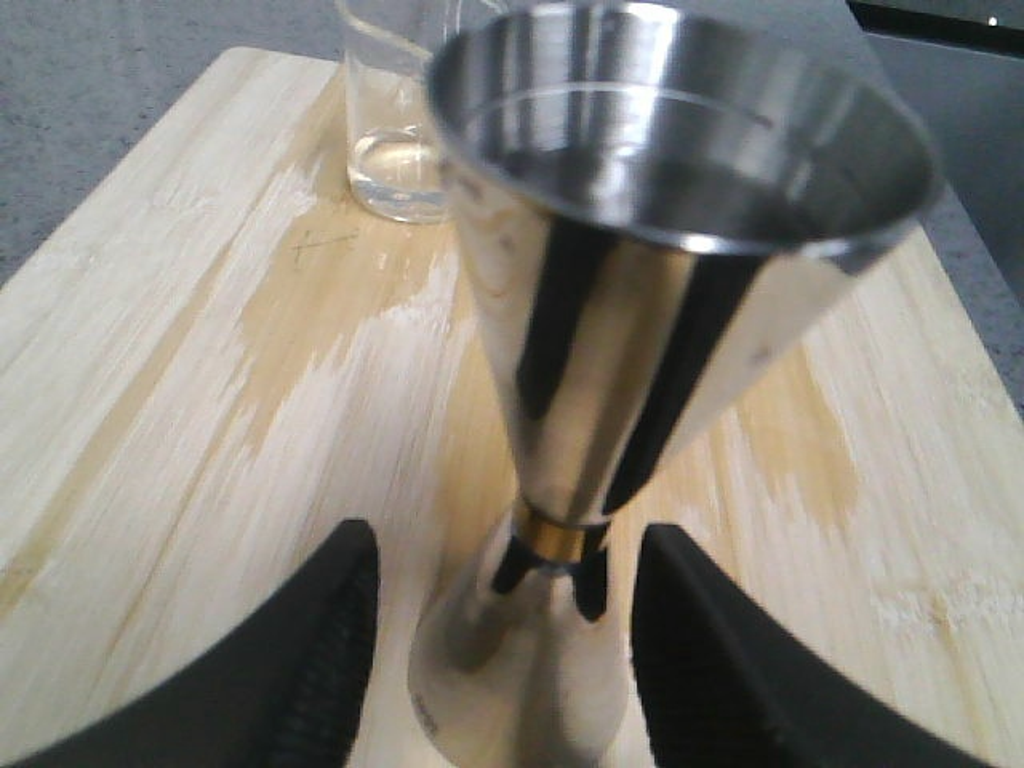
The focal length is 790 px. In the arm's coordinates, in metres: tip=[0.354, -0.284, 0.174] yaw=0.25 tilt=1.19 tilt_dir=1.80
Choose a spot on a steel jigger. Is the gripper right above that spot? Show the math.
Steel jigger: pixel (669, 188)
Going straight down, the gripper lands at: (510, 576)
Gap right in the image ≈ 0.014 m
Gap up in the image ≈ 0.021 m
Image right, in the arm's axes = (cos(yaw), sin(yaw)) = (cos(0.25), sin(0.25)) = (0.969, 0.247)
Image up, in the arm's axes = (-sin(yaw), cos(yaw)) = (-0.247, 0.969)
Move = gap right · image right + gap up · image up = 0.014 · (0.969, 0.247) + 0.021 · (-0.247, 0.969) = (0.008, 0.024) m
New position = tip + move = (0.354, -0.284) + (0.008, 0.024) = (0.362, -0.260) m
Distance to move = √(0.008² + 0.024²) = 0.025 m
Lined up (within 0.02 m)? 0.025 ≥ 0.02, so no
